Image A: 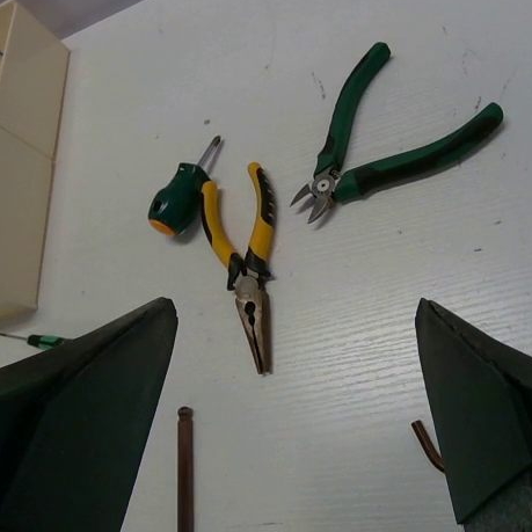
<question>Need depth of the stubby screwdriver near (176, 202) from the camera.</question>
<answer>35.5 centimeters</answer>
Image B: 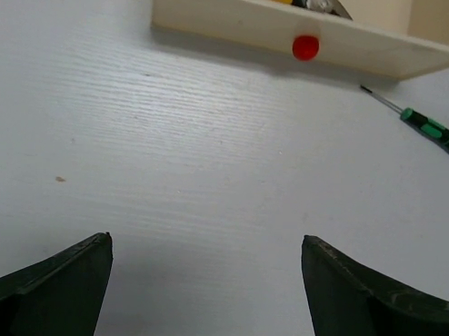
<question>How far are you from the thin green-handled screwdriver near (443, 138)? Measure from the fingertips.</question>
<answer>28.2 centimeters</answer>
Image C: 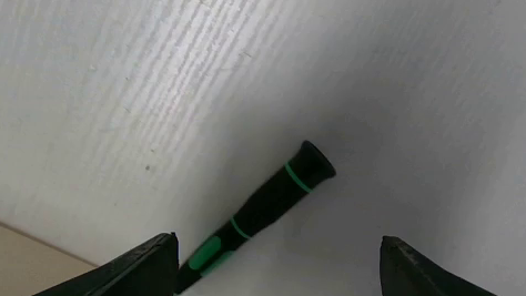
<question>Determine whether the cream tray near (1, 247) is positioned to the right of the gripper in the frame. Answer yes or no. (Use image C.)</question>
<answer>no</answer>
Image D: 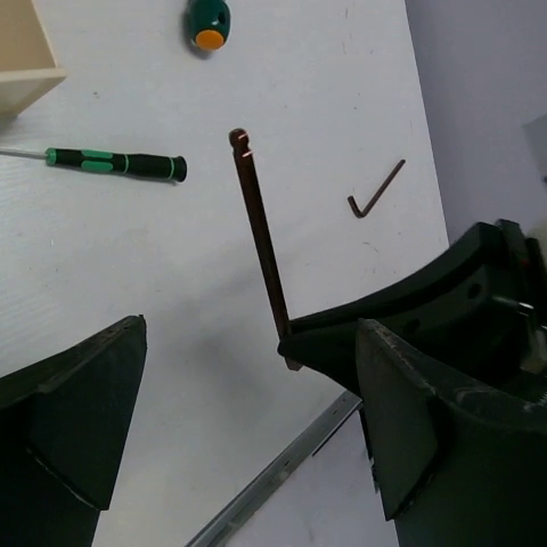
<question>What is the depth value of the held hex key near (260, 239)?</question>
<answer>20.7 centimeters</answer>
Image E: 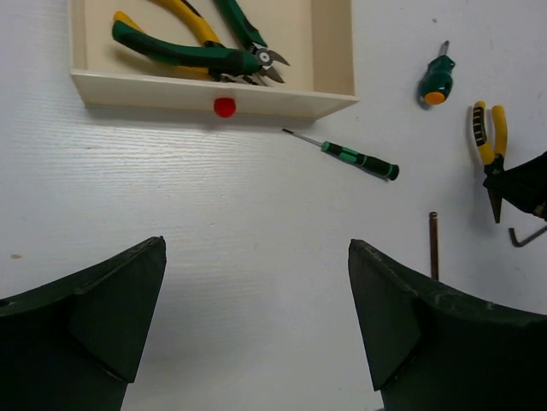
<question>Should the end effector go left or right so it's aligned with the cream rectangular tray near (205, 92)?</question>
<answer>left</answer>
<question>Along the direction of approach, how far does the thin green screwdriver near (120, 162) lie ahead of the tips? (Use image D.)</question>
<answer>17.1 centimeters</answer>
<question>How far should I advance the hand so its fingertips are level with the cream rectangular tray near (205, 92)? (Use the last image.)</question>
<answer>15.2 centimeters</answer>
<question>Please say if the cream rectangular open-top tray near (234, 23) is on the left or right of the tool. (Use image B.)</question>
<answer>right</answer>
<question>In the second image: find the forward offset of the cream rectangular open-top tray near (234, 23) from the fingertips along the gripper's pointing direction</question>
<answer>16.7 centimeters</answer>
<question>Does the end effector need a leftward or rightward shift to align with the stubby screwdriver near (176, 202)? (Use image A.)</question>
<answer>left</answer>
